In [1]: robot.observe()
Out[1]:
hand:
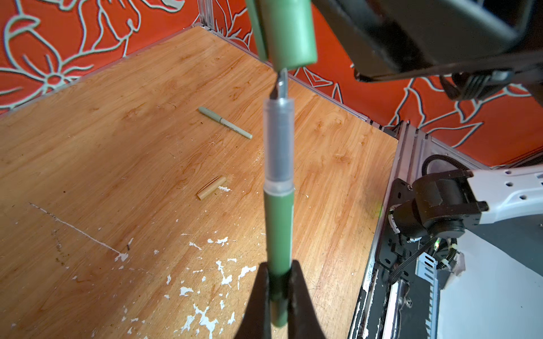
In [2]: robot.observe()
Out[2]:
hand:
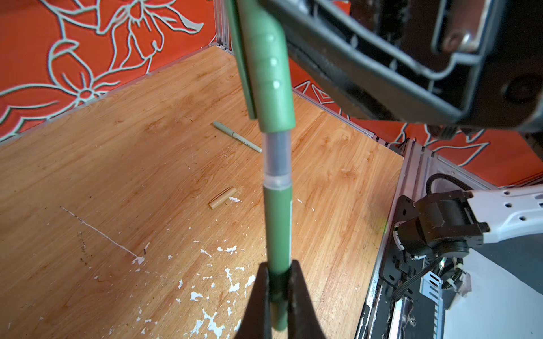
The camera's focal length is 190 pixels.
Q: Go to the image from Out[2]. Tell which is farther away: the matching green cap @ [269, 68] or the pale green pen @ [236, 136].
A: the pale green pen
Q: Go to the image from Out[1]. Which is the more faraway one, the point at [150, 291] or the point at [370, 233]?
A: the point at [370, 233]
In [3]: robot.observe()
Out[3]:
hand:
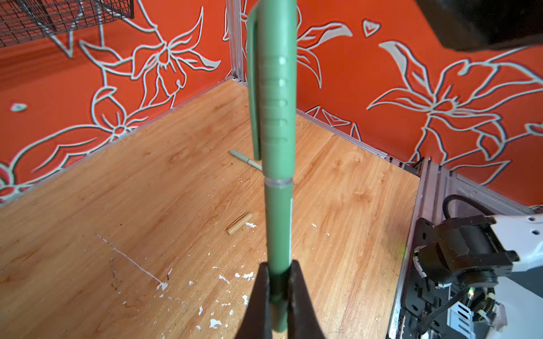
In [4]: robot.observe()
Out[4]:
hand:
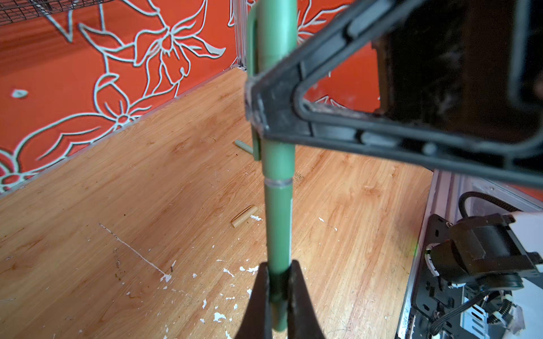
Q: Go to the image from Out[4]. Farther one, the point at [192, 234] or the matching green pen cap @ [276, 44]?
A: the point at [192, 234]
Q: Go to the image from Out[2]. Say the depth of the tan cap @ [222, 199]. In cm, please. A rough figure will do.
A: 38 centimetres
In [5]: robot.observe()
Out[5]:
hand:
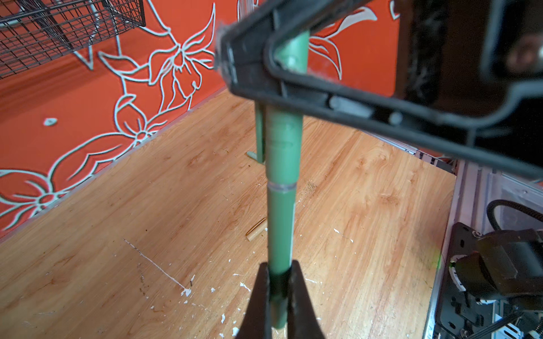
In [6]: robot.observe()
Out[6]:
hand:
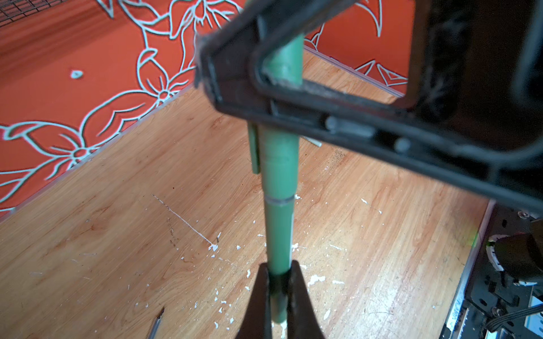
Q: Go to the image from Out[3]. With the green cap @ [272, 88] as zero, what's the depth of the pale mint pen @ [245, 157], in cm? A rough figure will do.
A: 44 centimetres
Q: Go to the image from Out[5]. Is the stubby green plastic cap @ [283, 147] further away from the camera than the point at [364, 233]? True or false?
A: false
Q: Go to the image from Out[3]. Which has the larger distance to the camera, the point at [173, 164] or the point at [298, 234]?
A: the point at [173, 164]
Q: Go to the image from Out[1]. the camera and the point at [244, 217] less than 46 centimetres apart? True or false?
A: true
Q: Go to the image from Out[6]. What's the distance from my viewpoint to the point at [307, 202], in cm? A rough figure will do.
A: 38 centimetres
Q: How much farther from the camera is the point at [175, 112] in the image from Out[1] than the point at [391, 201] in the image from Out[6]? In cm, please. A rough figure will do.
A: 6 centimetres
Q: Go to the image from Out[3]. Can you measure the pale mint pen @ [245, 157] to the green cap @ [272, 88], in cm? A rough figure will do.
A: 45 centimetres
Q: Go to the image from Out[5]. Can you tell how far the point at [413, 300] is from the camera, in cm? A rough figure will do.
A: 33 centimetres
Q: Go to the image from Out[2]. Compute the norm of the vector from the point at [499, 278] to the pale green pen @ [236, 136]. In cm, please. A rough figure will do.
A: 63 centimetres
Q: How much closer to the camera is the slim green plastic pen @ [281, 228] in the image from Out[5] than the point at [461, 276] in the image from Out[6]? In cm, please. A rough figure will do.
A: 24 centimetres
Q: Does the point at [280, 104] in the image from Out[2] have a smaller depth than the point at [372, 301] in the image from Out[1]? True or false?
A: true
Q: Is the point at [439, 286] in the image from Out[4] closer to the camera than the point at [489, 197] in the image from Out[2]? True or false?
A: false
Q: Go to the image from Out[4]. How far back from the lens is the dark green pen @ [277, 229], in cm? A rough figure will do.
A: 8 centimetres
